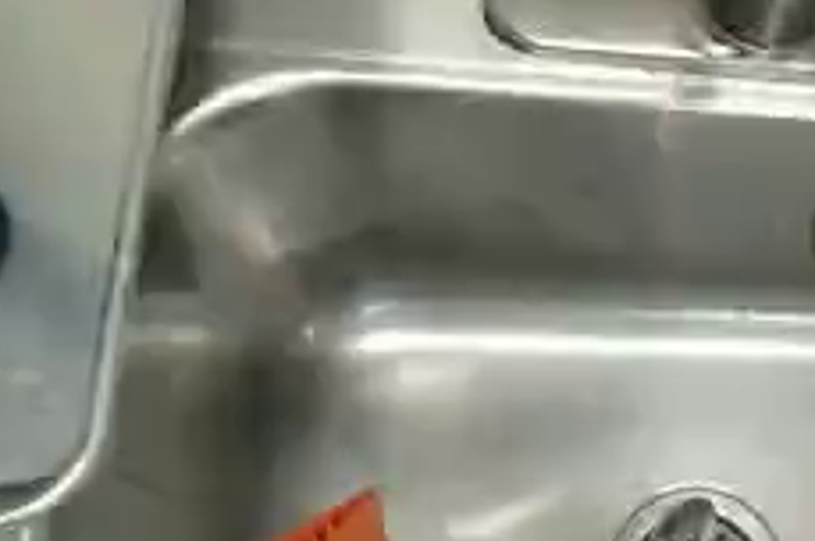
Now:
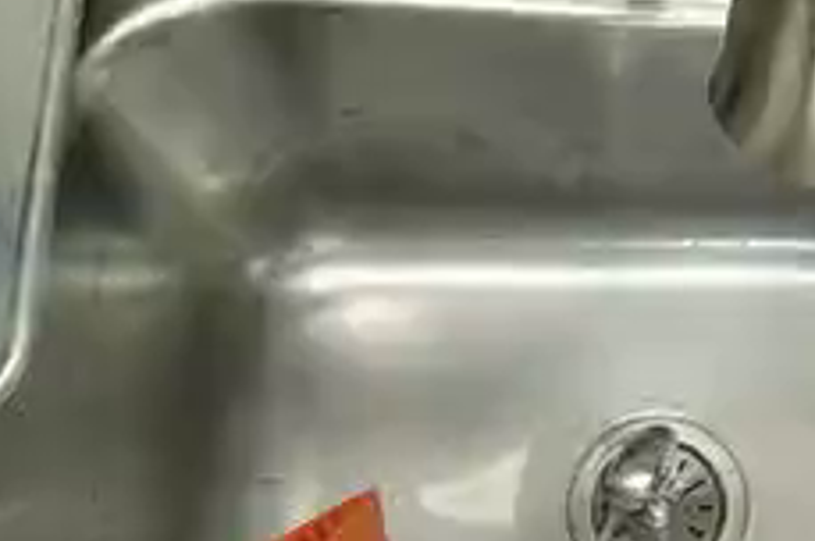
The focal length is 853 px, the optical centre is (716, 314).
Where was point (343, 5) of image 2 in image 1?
[416, 89]
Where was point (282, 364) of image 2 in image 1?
[329, 427]
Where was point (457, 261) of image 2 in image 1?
[504, 327]
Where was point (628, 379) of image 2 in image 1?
[669, 450]
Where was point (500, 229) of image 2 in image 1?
[548, 297]
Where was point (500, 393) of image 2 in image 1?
[541, 461]
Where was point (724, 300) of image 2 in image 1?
[766, 372]
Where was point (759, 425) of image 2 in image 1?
[799, 501]
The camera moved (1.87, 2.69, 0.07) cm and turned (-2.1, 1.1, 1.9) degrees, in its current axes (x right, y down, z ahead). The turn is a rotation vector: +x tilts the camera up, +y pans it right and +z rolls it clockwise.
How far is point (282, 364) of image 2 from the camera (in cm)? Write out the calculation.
Same point in image 1: (329, 427)
Lens distortion: small
With the camera's turn undone = (329, 427) rotated by (2.1, -1.1, -1.9) degrees = (314, 409)
Shift in y = 409 − 364 = 45 px
Pixels from centre = 409 − 314 = 95 px
Depth = (focal length × move down − pixels from centre × move ahead) ÷ shift = (853 × 2.69 − 95 × 0.07) ÷ 45 = (2294.57 − 6.65) ÷ 45 = 2287.92 ÷ 45 = 50.8 cm
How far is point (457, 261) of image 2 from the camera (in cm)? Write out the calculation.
Same point in image 1: (504, 327)
Lens distortion: small
With the camera's turn undone = (504, 327) rotated by (2.1, -1.1, -1.9) degrees = (487, 303)
Shift in y = 303 − 261 = 42 px
Pixels from centre = 303 − 314 = -11 px
Depth = (focal length × move down − pixels from centre × move ahead) ÷ shift = (853 × 2.69 − (-11) × 0.07) ÷ 42 = (2294.57 − (-0.77)) ÷ 42 = 2295.34 ÷ 42 = 54.7 cm
